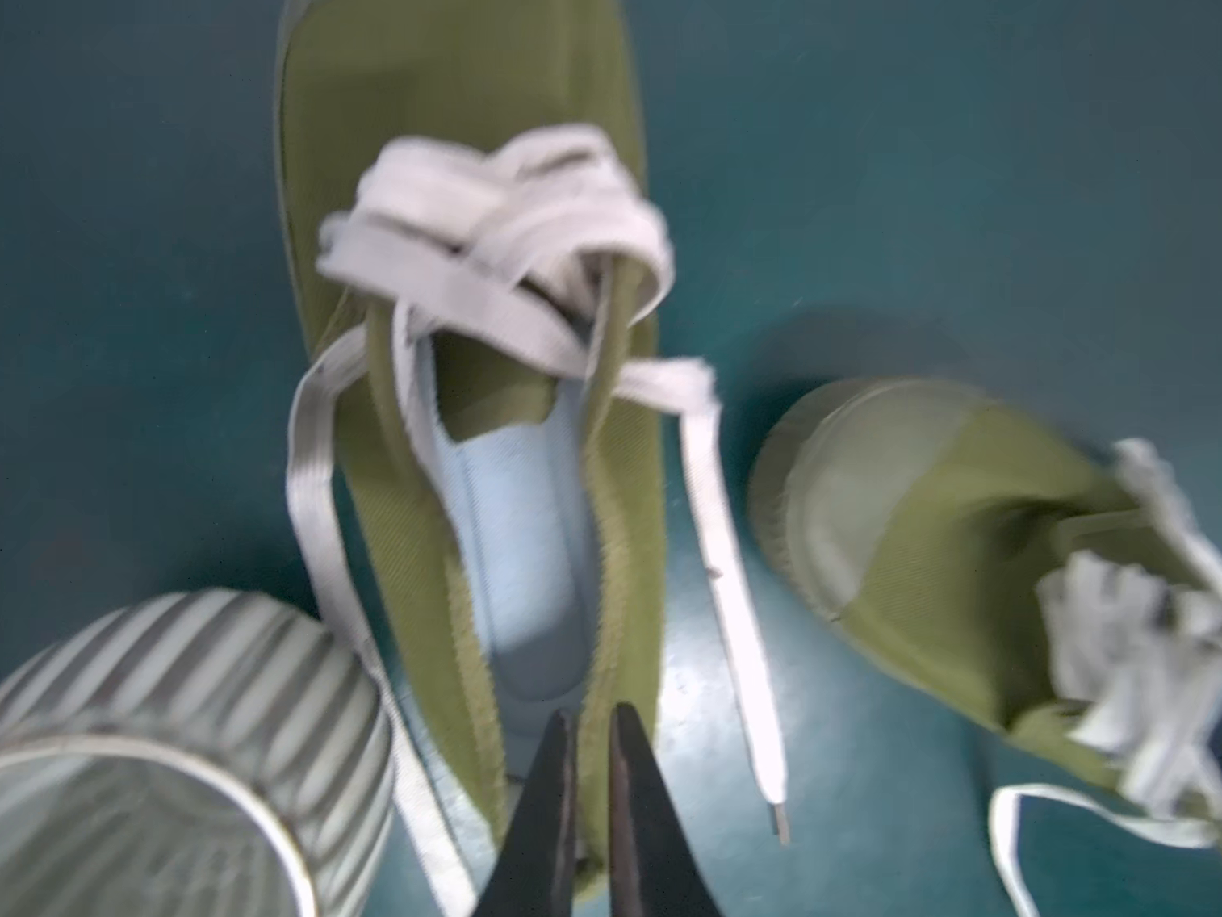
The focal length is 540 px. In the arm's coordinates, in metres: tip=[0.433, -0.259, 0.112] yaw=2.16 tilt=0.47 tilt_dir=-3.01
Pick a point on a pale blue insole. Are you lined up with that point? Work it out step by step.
Pale blue insole: at (529, 561)
Spot straight below the gripper: (533, 588)
Error right in the picture: about -0.002 m
Error up in the picture: about 0.008 m
Picture right, in the arm's axes = (cos(yaw), sin(yaw)) = (cos(2.16), sin(2.16)) = (-0.556, 0.831)
Picture up, in the arm's axes = (-sin(yaw), cos(yaw)) = (-0.831, -0.556)
Move = error right * picture right + error up * picture up = -0.002 * (-0.556, 0.831) + 0.008 * (-0.831, -0.556) = (-0.006, -0.006) m
Goal = tip + move = (0.433, -0.259) + (-0.006, -0.006) = (0.427, -0.265) m
Distance to move = sqrt((-0.006)^2 + (-0.006)^2) = 0.008 m
Lined up (within 0.02 m)? 0.008 < 0.02, so yes
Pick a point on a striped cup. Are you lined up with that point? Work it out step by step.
Striped cup: at (143, 726)
Spot straight below the gripper: (533, 588)
Error right in the picture: about -0.083 m
Error up in the picture: about -0.001 m
Picture right, in the arm's axes = (cos(yaw), sin(yaw)) = (cos(2.16), sin(2.16)) = (-0.556, 0.831)
Picture up, in the arm's axes = (-sin(yaw), cos(yaw)) = (-0.831, -0.556)
Move = error right * picture right + error up * picture up = -0.083 * (-0.556, 0.831) + (-0.001) * (-0.831, -0.556) = (0.047, -0.068) m
Goal = tip + move = (0.433, -0.259) + (0.047, -0.068) = (0.480, -0.327) m
Distance to move = sqrt(0.047^2 + (-0.068)^2) = 0.083 m
Lined up (within 0.02 m)? 0.083 >= 0.02, so no
